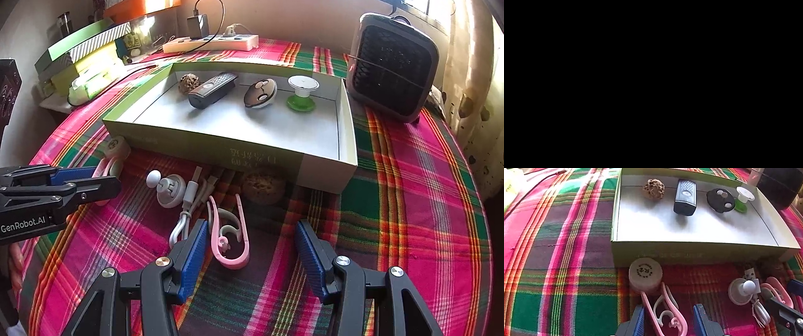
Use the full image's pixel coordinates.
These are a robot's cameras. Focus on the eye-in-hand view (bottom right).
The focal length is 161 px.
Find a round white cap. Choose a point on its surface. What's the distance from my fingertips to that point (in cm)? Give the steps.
Where the fingertips would meet: pixel (667, 310), depth ≈ 13.1 cm
Round white cap: pixel (645, 273), depth ≈ 12.5 cm
Forward = object depth − fingertip depth = 12.5 − 13.1 = -0.6 cm
Right of the fingertips ≈ -1.7 cm
Down from the fingertips ≈ -3.0 cm
Total distance = √(forward² + right² + down²) = √((-0.6)² + (-1.7)² + (-3.0)²) = 3.5 cm
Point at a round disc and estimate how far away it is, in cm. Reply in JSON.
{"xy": [720, 200], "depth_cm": 21.0}
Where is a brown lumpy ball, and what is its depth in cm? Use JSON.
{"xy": [653, 188], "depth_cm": 18.5}
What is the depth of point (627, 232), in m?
0.167
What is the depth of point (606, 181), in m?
0.219
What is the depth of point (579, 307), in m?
0.119
